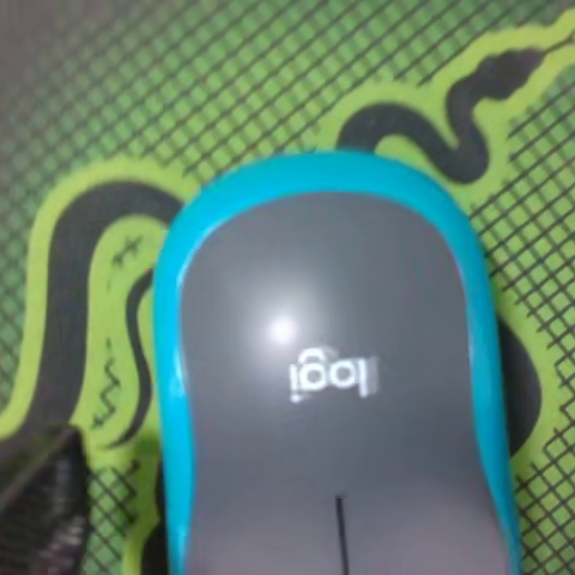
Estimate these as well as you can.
How much should the hand move in the plane normal to the approach direction to point right at the mouse at (334,373)?
a. 0.2 cm left / 2.2 cm up
b. 0.2 cm left / 2.2 cm down
Answer:
a
Tell me how far into the scene the mouse at (334,373) sits, measured from the camera.
a. 18.0 cm
b. 10.7 cm
Answer:
b
